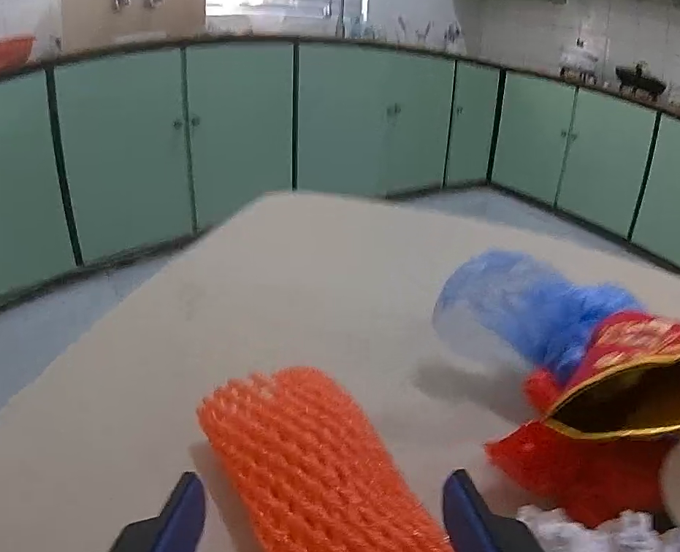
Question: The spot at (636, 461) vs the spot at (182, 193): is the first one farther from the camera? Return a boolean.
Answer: False

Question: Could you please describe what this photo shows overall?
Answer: An orange foam net sleeve lies between the dark tips of a gripper on a pale tabletop. To the right are a translucent blue plastic item, a red and gold wrapper or pouch, and some crumpled white material. Green cabinets line the room in the background.

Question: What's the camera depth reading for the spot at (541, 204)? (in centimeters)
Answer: 231.8

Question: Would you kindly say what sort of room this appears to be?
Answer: It appears to be a kitchen, with cupboards under a long counter and a tiled wall.

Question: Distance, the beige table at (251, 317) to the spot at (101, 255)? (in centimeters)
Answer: 133.2

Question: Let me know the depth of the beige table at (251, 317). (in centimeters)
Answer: 29.2

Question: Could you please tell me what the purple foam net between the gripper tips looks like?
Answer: The foam net is orange, not purple.

